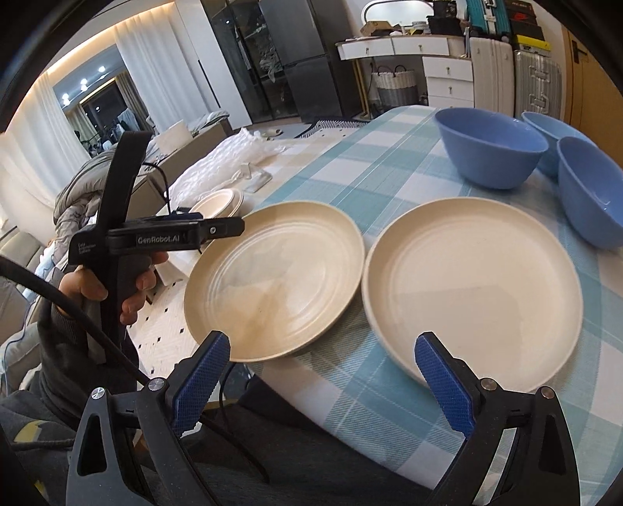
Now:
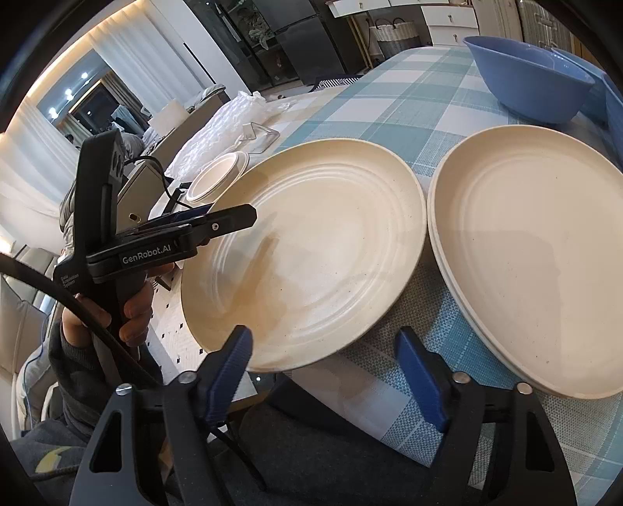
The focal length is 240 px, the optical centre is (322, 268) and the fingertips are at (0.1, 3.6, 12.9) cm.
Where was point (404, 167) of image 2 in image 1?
[356, 232]
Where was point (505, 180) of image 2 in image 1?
[437, 243]
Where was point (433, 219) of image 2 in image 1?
[367, 272]
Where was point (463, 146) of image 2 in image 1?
[405, 217]
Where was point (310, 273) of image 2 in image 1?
[281, 301]
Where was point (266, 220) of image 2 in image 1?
[252, 258]
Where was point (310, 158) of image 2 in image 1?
[291, 214]
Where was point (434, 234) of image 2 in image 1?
[364, 283]
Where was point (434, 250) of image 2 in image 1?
[362, 294]
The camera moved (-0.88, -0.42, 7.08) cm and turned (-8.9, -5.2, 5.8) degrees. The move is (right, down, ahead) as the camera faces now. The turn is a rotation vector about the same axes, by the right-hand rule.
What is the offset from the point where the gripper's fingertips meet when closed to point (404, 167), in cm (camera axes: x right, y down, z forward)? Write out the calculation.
Match in image 1: (356, 232)
Lens distortion: too large to triangulate
Depth ≈ 15.0 cm
Right of the camera ≈ 5.7 cm
Down from the camera ≈ -7.1 cm
Offset = (right, down, depth) - fingertips = (5.7, -7.1, 15.0) - (0.1, 3.6, 12.9) = (5.6, -10.7, 2.1) cm
Between the fingers? no
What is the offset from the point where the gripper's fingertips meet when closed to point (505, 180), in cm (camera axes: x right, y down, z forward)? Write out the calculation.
Match in image 1: (437, 243)
Lens distortion: too large to triangulate
Depth ≈ 13.5 cm
Right of the camera ≈ 14.1 cm
Down from the camera ≈ -6.8 cm
Offset = (right, down, depth) - fingertips = (14.1, -6.8, 13.5) - (0.1, 3.6, 12.9) = (14.0, -10.4, 0.6) cm
Between the fingers? no
